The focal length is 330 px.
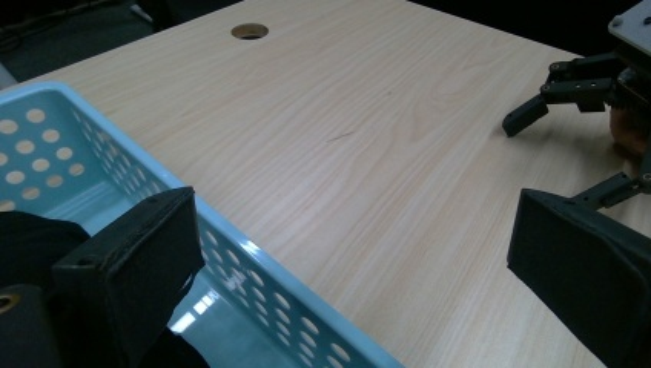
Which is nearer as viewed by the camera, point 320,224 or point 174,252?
point 174,252

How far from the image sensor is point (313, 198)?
0.860ft

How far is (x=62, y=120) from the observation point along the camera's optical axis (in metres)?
0.218

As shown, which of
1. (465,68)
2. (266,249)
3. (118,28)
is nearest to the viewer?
(266,249)

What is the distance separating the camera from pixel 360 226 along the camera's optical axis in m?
0.247

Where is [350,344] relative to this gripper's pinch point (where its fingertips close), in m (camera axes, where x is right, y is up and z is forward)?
(-0.001, -0.048, 0.001)

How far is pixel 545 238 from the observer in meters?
0.080

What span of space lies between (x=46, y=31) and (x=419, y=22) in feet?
7.378

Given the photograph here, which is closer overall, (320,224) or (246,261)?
(246,261)

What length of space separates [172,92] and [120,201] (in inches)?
5.78

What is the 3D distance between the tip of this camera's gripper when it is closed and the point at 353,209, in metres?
0.144

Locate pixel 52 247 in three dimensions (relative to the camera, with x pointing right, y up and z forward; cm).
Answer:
(-13.9, -3.2, 16.8)

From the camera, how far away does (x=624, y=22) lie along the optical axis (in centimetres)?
22.2

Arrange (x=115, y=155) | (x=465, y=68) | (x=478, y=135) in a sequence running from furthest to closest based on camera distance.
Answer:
1. (x=465, y=68)
2. (x=478, y=135)
3. (x=115, y=155)

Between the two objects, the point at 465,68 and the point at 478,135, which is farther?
the point at 465,68

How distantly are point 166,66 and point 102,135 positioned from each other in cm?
22.6

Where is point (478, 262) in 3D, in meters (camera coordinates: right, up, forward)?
(0.106, -0.055, 0.231)

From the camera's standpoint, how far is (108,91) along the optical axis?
346 mm

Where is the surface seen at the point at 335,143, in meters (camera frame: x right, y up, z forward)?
(0.009, 0.038, 0.307)

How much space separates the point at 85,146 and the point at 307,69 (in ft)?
0.789

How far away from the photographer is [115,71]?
1.218 feet

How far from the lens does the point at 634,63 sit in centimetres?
23.3

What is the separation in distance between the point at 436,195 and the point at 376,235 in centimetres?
6.6

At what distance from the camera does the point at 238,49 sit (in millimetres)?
414

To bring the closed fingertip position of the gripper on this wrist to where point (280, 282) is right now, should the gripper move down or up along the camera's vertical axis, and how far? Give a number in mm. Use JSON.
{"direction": "down", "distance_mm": 30}

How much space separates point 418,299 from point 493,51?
1.231 feet

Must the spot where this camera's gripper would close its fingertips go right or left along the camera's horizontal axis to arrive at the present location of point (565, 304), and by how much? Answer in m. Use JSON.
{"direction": "right", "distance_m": 0.045}
